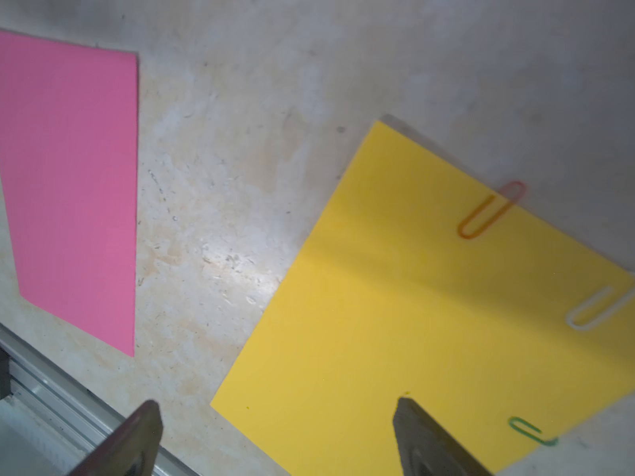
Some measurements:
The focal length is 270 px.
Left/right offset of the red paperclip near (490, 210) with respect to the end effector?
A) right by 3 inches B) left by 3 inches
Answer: A
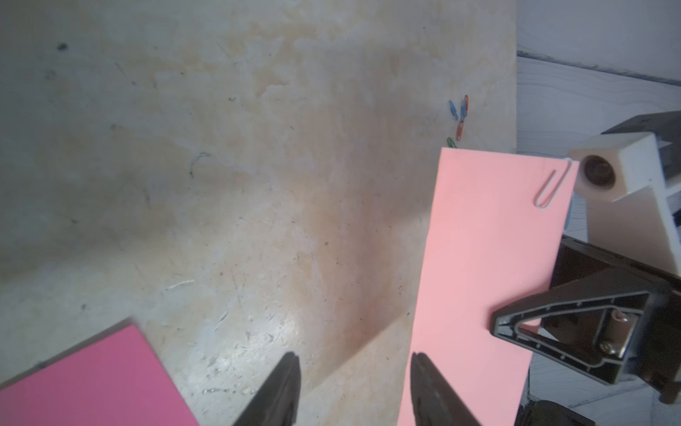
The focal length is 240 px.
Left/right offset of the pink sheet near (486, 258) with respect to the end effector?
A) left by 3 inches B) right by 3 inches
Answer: B
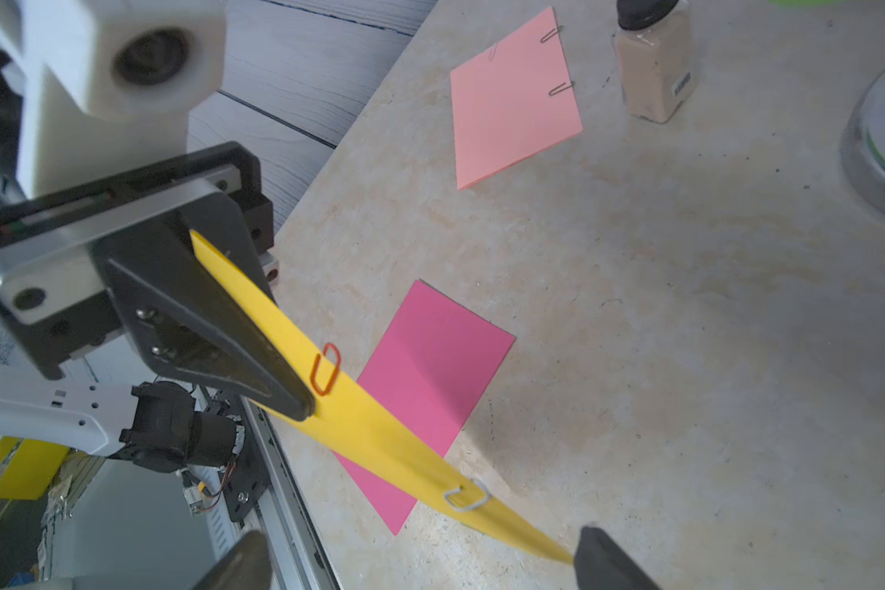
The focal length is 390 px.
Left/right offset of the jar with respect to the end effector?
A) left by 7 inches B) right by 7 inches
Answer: B
